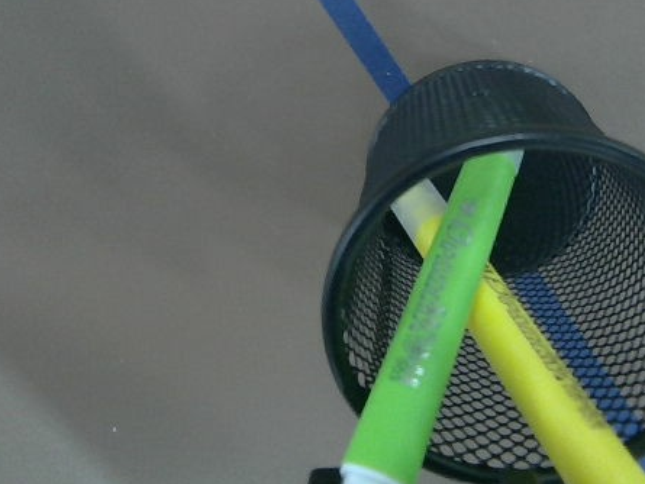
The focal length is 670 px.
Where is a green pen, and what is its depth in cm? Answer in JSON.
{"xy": [383, 460], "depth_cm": 12.1}
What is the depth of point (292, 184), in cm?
24.5
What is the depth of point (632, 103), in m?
0.229
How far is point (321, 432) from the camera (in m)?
0.277
